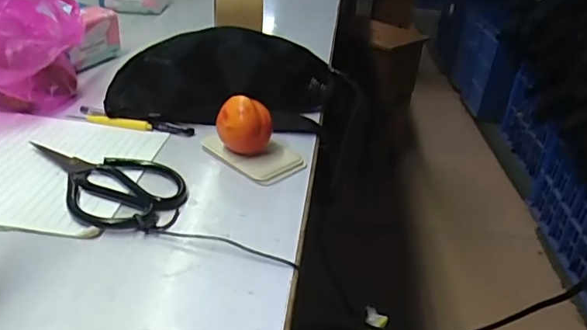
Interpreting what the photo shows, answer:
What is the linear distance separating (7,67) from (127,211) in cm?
22.6

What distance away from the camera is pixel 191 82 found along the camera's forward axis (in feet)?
1.843

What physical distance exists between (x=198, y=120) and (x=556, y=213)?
150.3 cm

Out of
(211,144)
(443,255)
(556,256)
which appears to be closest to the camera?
(211,144)

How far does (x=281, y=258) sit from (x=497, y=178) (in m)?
1.814

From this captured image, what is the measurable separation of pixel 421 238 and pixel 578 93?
977 mm

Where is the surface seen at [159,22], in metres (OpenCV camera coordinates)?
(-0.271, -0.288, 0.981)

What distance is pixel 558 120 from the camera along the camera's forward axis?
49.79 inches

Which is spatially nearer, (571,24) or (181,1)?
(181,1)

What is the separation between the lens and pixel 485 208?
198.0 centimetres

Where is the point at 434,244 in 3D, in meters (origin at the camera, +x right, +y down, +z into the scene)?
(0.585, 0.332, 2.024)

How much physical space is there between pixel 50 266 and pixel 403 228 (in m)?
1.855

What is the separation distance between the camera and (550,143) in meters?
1.808

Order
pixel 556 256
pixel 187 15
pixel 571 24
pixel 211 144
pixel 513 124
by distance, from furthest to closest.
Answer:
pixel 513 124
pixel 556 256
pixel 571 24
pixel 187 15
pixel 211 144

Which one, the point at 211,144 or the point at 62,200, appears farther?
the point at 211,144

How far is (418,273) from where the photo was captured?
2.022m

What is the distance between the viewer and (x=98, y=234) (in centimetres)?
39.6

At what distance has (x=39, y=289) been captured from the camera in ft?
1.146

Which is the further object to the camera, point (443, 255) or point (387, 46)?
point (443, 255)

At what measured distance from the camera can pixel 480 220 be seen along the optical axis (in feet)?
6.492

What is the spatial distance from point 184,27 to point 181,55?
514 mm

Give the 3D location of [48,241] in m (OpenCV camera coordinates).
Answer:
(-0.198, 0.062, 0.390)

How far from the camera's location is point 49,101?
0.566m
